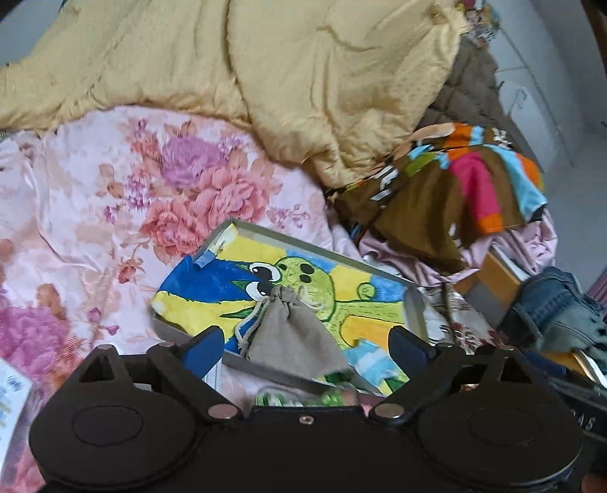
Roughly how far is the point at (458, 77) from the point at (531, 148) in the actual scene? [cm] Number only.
124.7

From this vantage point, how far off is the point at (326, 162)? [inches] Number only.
24.0

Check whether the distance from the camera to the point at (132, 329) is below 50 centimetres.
Yep

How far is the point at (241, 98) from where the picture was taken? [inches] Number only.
21.9

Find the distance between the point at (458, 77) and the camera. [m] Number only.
0.568

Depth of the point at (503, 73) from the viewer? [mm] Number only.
1070

